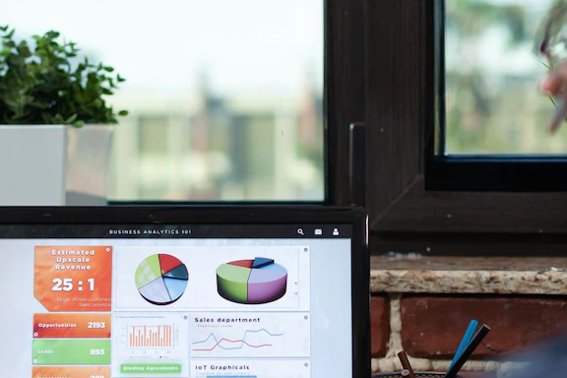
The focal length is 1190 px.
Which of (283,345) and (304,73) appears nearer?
(283,345)

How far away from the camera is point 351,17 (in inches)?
60.7

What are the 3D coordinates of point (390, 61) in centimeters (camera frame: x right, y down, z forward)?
(14, -16, 153)

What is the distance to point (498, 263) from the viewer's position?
1.43 meters

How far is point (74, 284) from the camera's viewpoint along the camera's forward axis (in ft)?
3.45

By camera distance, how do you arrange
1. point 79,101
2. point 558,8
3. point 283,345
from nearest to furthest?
point 558,8
point 283,345
point 79,101

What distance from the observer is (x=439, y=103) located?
1.56 meters

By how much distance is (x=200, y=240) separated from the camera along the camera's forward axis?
1059 mm

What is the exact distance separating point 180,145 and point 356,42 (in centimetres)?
28

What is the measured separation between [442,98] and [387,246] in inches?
8.1

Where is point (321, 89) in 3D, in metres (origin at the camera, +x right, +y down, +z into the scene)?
(0.05, -0.13, 1.58)

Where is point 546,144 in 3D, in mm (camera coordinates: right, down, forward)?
(342, -58, 1545)

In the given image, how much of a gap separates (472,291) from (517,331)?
7 centimetres

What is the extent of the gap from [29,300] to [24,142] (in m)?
0.41

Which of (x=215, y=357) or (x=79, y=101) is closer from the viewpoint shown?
(x=215, y=357)

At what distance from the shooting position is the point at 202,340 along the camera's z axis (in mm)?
1035

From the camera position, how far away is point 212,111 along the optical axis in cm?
160

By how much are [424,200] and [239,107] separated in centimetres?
28

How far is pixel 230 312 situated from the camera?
104cm

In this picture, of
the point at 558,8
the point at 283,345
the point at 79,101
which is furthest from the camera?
the point at 79,101

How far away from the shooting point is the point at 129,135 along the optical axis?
1.62m

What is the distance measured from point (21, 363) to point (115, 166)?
63 centimetres

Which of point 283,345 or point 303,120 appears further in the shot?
point 303,120
